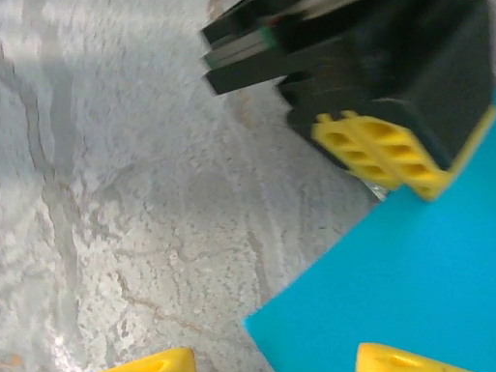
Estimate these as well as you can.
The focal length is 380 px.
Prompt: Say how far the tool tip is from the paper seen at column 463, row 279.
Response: 97 mm

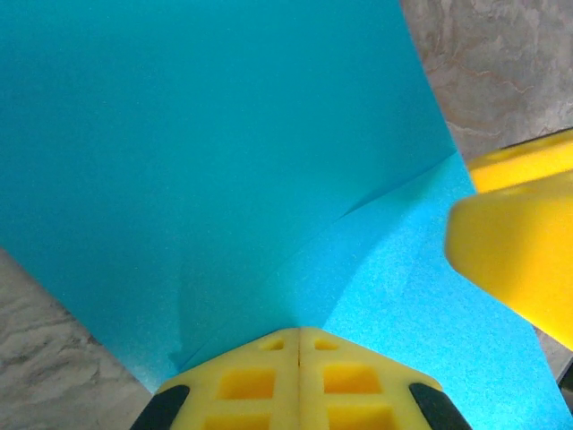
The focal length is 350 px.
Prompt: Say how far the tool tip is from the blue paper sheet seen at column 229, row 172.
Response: 50 mm

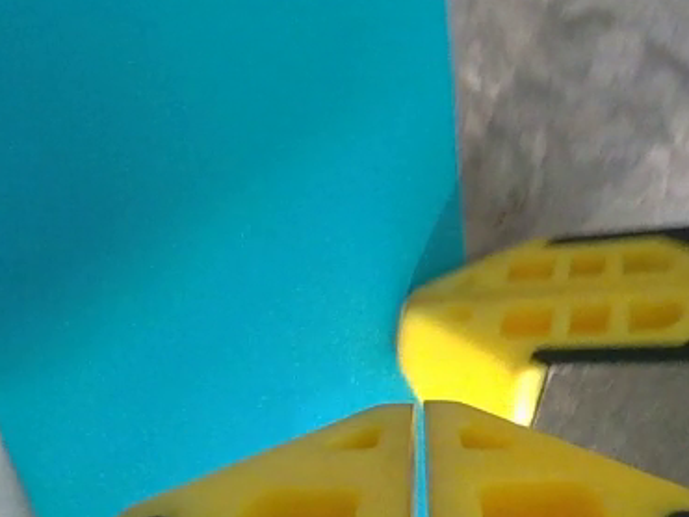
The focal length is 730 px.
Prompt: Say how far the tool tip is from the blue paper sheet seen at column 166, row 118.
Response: 61 mm

